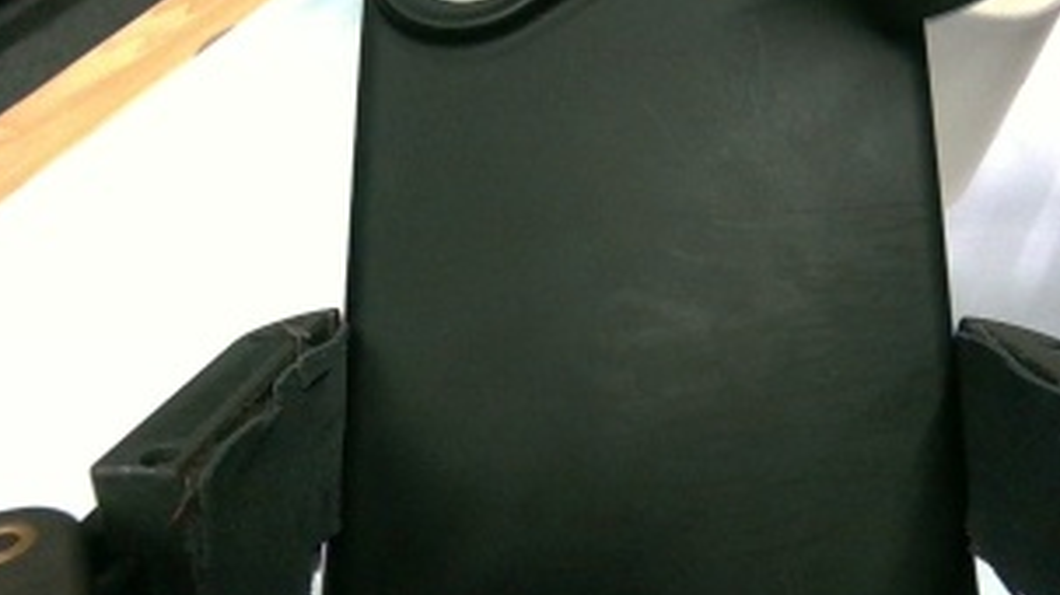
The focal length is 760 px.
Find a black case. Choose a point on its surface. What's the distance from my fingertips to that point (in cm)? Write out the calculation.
Where the fingertips would meet: pixel (638, 383), depth ≈ 11.4 cm
Black case: pixel (652, 551), depth ≈ 9.2 cm
Ahead = object depth - fingertip depth = 9.2 - 11.4 = -2.2 cm
Right of the fingertips ≈ 0.0 cm
Down from the fingertips ≈ 1.9 cm
Straight-line distance = √(ahead² + right² + down²) = √((-2.2)² + 0.0² + 1.9²) = 2.9 cm
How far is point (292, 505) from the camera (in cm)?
8.2
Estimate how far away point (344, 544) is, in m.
0.096
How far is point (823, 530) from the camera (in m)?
0.091
